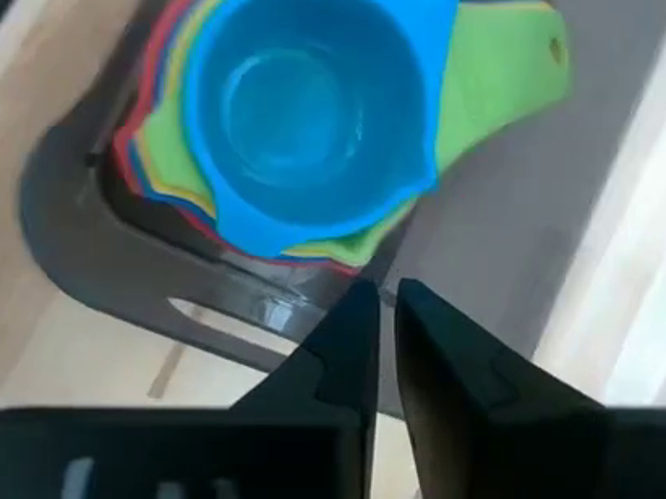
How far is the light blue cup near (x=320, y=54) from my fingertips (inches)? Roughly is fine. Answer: Approximately 3 in.
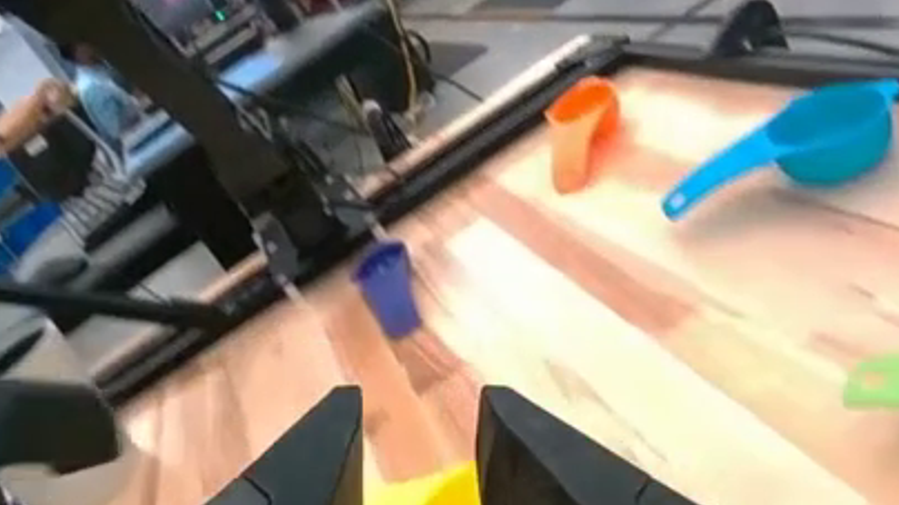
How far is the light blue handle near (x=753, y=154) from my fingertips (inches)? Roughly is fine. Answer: Approximately 16 in.
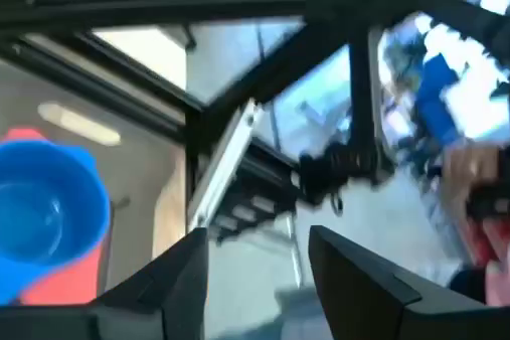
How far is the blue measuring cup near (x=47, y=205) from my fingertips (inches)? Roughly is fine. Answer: Approximately 7 in.
